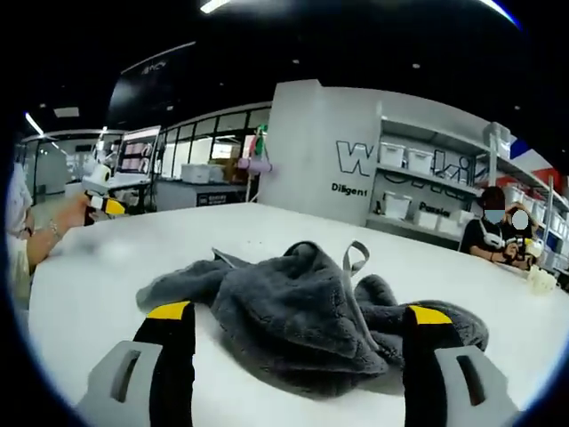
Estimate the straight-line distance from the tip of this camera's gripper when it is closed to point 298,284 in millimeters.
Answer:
70

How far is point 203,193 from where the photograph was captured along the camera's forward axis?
85.08 inches

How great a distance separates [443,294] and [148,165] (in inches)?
43.38

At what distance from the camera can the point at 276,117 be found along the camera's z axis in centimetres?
267.3

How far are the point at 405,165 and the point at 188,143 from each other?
581.0cm

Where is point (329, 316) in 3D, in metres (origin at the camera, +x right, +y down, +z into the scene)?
(0.026, 0.071, 0.128)

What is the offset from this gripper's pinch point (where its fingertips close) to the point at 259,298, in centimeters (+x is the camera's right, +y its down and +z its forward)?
(-4.7, 2.0, 4.6)

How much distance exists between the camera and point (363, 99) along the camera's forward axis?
7.421 feet

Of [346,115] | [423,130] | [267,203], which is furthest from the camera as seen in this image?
[267,203]

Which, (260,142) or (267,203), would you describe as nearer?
(260,142)

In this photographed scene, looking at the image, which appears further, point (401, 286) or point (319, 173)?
point (319, 173)

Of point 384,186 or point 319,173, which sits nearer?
point 384,186

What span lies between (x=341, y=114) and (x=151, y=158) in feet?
8.578

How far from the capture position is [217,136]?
13.825 feet

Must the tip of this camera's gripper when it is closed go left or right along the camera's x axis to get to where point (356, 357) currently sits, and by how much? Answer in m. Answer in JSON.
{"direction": "right", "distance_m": 0.038}

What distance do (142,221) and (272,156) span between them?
8.309ft

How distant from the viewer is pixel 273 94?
3.145 meters

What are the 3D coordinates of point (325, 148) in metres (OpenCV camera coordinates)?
(0.448, -1.094, 2.600)

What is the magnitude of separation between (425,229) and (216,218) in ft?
6.505

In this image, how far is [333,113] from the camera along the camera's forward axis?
96.97 inches

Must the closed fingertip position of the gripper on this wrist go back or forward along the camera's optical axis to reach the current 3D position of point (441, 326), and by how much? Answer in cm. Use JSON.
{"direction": "back", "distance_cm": 6.4}

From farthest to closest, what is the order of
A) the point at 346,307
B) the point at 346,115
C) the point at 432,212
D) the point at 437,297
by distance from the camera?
1. the point at 346,115
2. the point at 432,212
3. the point at 437,297
4. the point at 346,307

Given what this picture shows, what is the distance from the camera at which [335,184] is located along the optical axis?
8.663ft

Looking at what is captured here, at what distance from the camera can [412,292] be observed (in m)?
0.332

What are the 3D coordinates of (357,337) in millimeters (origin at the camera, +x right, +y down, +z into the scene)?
(49, 90, 121)

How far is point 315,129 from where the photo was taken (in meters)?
2.596

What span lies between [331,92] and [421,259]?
2872 mm
